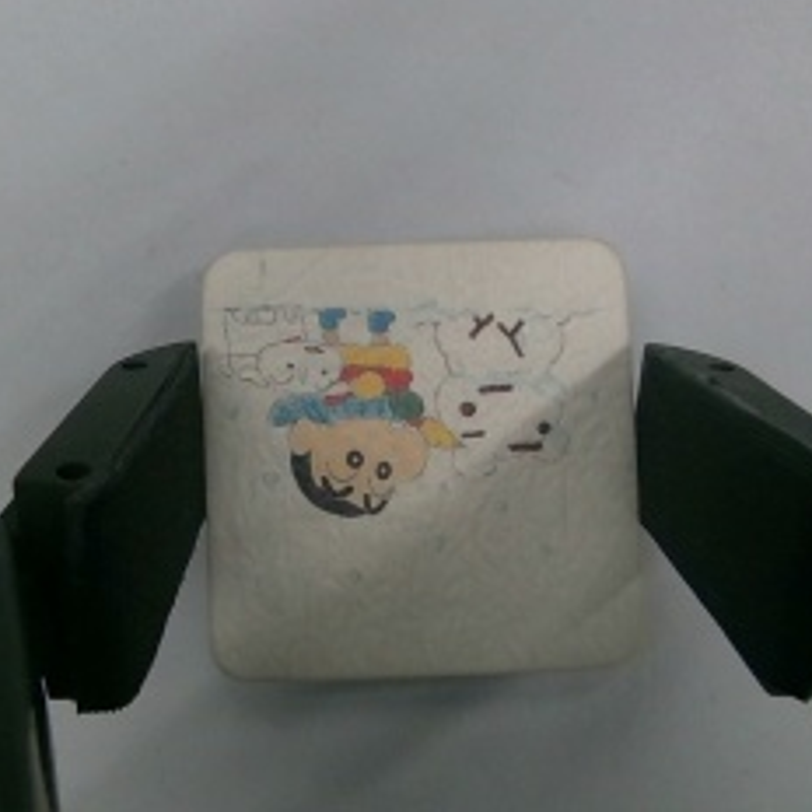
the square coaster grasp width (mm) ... 51
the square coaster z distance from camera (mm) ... 92
